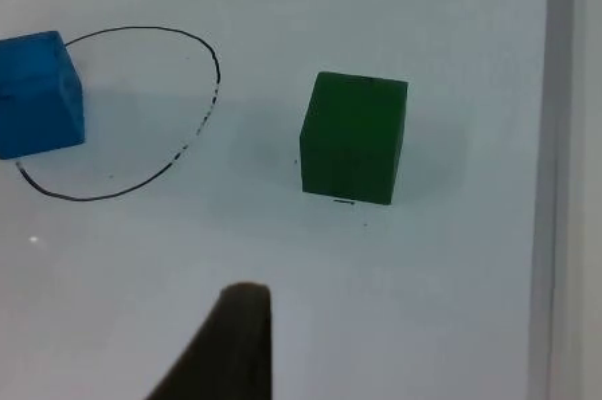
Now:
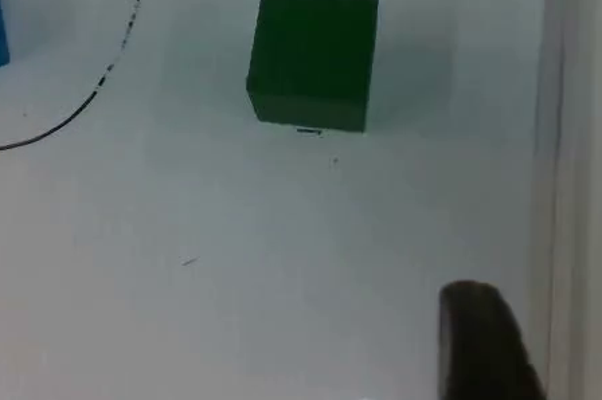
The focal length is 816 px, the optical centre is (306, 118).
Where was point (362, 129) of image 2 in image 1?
[389, 201]
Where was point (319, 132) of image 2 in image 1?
[352, 203]
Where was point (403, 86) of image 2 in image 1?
[424, 173]
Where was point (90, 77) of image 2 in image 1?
[168, 152]
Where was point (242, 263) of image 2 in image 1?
[281, 297]
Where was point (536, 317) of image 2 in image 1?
[538, 354]
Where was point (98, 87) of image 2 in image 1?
[174, 160]
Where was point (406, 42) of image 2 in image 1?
[427, 142]
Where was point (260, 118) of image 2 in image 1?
[304, 188]
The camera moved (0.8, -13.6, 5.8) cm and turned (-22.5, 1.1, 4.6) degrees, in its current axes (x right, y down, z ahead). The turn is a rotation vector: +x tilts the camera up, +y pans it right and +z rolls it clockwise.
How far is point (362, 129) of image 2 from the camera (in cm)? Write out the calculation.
Same point in image 1: (389, 201)
Lens distortion: small
With the camera's turn undone = (389, 201) rotated by (22.5, -1.1, -4.6) degrees = (369, -133)
Parallax in y = -133 - 129 = -262 px
Pixels from centre = -133 - 118 = -251 px
Depth = (focal length * move down - pixels from centre * move ahead) / parallax = (816 * (-13.6) - (-251) * 5.8) / (-262) = (-11097.6 - (-1455.8)) / (-262) = -9641.8 / (-262) = 36.8 cm
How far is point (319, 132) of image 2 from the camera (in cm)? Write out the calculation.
Same point in image 1: (352, 203)
Lens distortion: small
With the camera's turn undone = (352, 203) rotated by (22.5, -1.1, -4.6) degrees = (331, -128)
Parallax in y = -128 - 132 = -260 px
Pixels from centre = -128 - 118 = -246 px
Depth = (focal length * move down - pixels from centre * move ahead) / parallax = (816 * (-13.6) - (-246) * 5.8) / (-260) = (-11097.6 - (-1426.8)) / (-260) = -9670.8 / (-260) = 37.2 cm
